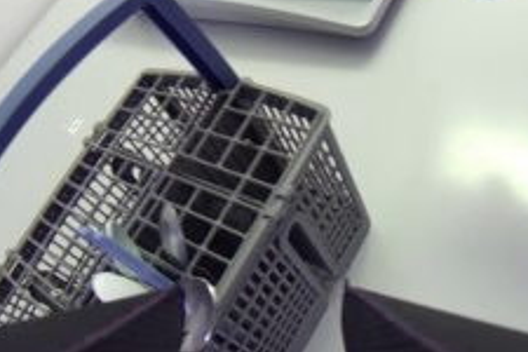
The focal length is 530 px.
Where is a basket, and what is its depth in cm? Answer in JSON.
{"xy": [210, 144], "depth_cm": 28.9}
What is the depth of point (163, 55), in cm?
56.3
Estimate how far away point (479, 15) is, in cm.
42.7
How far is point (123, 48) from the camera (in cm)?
60.4
